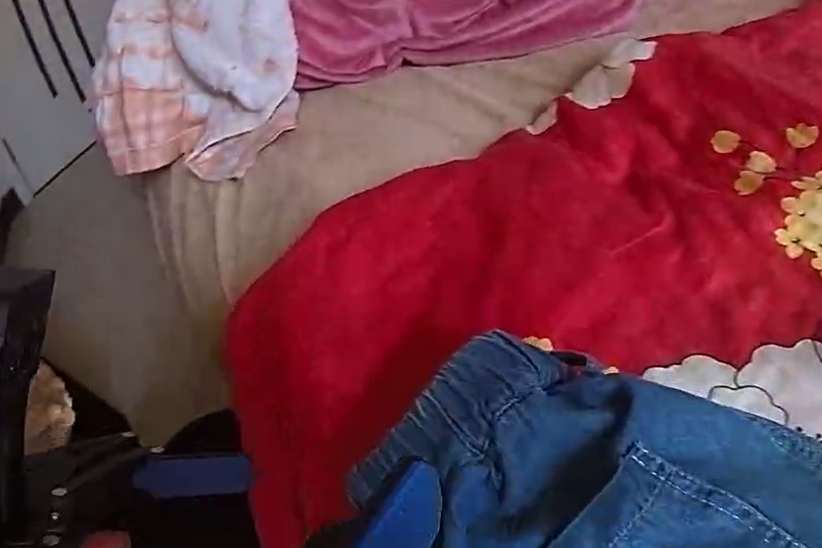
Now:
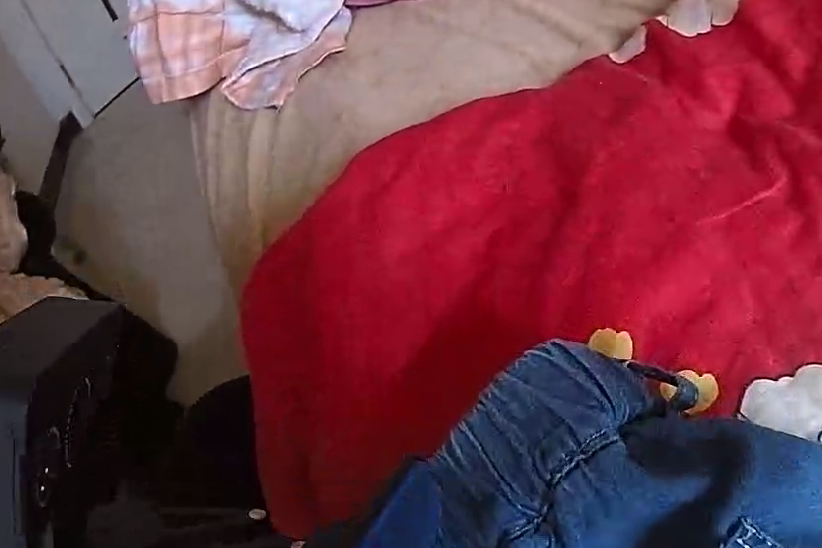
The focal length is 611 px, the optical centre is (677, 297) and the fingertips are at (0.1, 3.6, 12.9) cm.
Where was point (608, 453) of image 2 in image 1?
[536, 396]
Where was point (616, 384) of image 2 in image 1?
[541, 359]
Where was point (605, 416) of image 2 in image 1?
[532, 375]
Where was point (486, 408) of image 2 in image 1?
[443, 377]
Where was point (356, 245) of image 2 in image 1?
[323, 289]
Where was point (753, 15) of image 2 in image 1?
[645, 88]
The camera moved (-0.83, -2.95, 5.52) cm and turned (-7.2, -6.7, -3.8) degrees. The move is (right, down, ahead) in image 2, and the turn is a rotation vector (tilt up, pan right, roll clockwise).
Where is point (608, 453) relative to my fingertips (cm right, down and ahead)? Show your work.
Same point in image 1: (536, 396)
Lens distortion: small
Corrected for the turn = (536, 396) rotated by (7.2, 6.7, 3.8) degrees = (607, 310)
Parallax in y = 310 - 453 = -143 px
Pixels from centre = 310 - 297 = 13 px
Depth = (focal length * move down - pixels from centre * move ahead) / parallax = (611 * (-2.95) - 13 * 5.52) / (-143) = (-1802.45 - 71.76) / (-143) = -1874.21 / (-143) = 13.1 cm
Right of the camera = (x - centre x) * depth / focal length = (608 - 677) * 13.1 / 611 = -1.5 cm
Down from the camera = (y - centre y) * depth / focal length = (453 - 297) * 13.1 / 611 = 3.3 cm
Offset = (right, down, depth) - fingertips = (-1.5, 3.3, 13.1) - (0.1, 3.6, 12.9) = (-1.6, -0.3, 0.2) cm
Between the fingers? yes
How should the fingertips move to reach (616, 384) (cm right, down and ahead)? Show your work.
Same point in image 1: (541, 359)
Lens distortion: small
Corrected for the turn = (541, 359) rotated by (7.2, 6.7, 3.8) degrees = (614, 275)
Parallax in y = 275 - 384 = -109 px
Pixels from centre = 275 - 297 = -22 px
Depth = (focal length * move down - pixels from centre * move ahead) / parallax = (611 * (-2.95) - (-22) * 5.52) / (-109) = (-1802.45 - (-121.44)) / (-109) = -1681.01 / (-109) = 15.4 cm
Right of the camera = (x - centre x) * depth / focal length = (616 - 677) * 15.4 / 611 = -1.5 cm
Down from the camera = (y - centre y) * depth / focal length = (384 - 297) * 15.4 / 611 = 2.2 cm
Offset = (right, down, depth) - fingertips = (-1.5, 2.2, 15.4) - (0.1, 3.6, 12.9) = (-1.6, -1.4, 2.5) cm
Between the fingers? no
